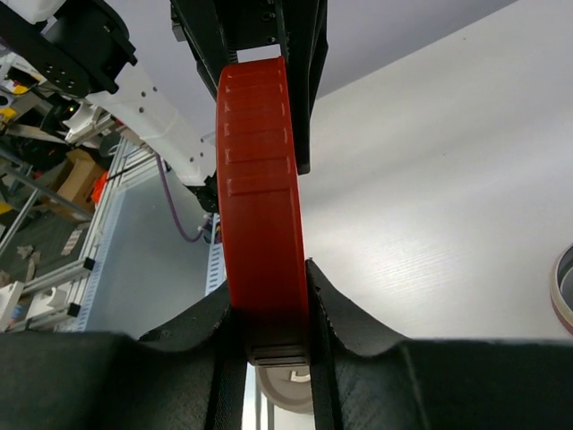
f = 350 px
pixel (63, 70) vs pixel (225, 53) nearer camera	pixel (225, 53)
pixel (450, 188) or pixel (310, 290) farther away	pixel (450, 188)
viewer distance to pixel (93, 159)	2935 mm
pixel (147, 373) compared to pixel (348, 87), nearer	pixel (147, 373)
